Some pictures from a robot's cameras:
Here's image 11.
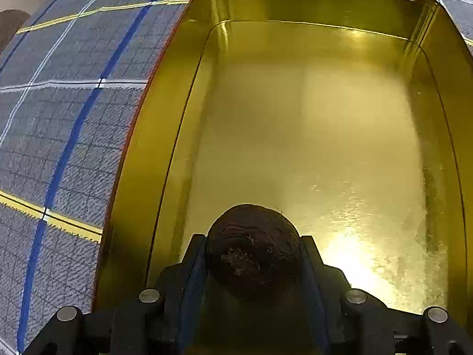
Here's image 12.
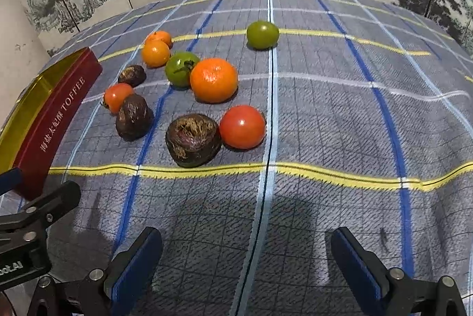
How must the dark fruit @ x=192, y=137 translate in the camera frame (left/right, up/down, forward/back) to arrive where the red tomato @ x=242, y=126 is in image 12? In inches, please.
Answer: 1.3 inches right / 0.3 inches up / 0.1 inches back
